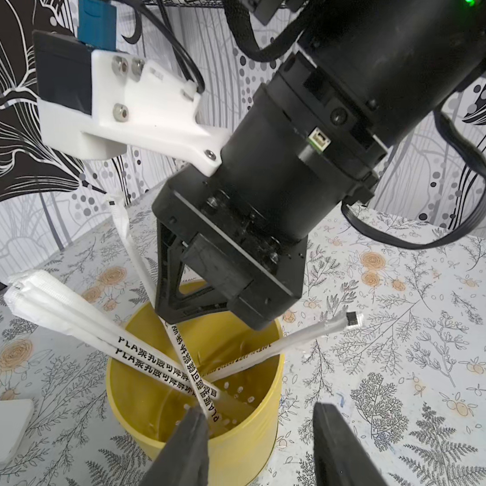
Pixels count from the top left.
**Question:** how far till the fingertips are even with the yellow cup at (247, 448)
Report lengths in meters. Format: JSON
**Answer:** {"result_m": 0.052}

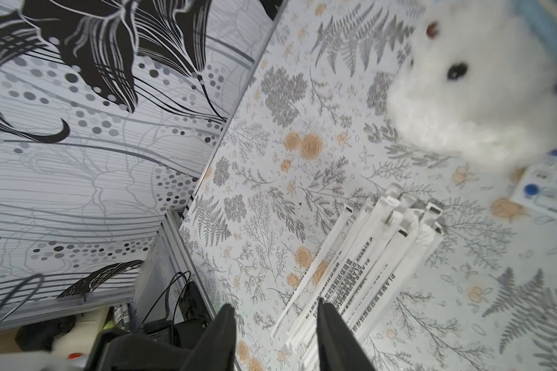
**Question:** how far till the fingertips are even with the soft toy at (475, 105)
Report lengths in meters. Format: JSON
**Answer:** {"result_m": 0.120}

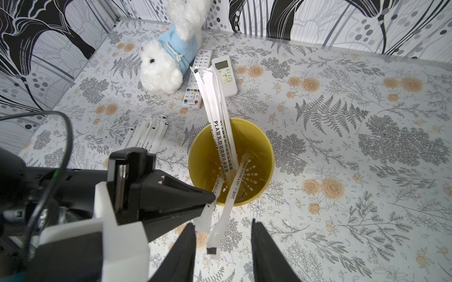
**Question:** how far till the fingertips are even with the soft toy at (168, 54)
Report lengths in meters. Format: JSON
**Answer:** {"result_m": 0.379}

